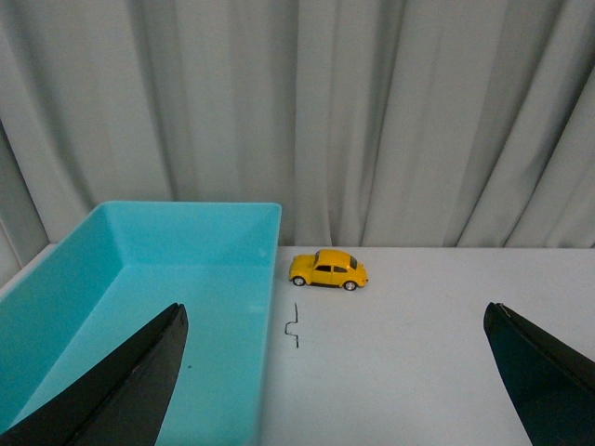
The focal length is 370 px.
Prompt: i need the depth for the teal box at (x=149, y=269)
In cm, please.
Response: 53.2 cm

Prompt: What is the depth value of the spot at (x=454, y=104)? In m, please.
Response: 0.460 m

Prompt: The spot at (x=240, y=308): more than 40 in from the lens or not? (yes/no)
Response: no

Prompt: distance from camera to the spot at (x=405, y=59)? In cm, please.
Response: 42.9 cm

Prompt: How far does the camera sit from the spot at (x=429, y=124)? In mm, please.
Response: 472 mm

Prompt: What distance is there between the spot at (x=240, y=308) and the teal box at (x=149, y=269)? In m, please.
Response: 0.160 m

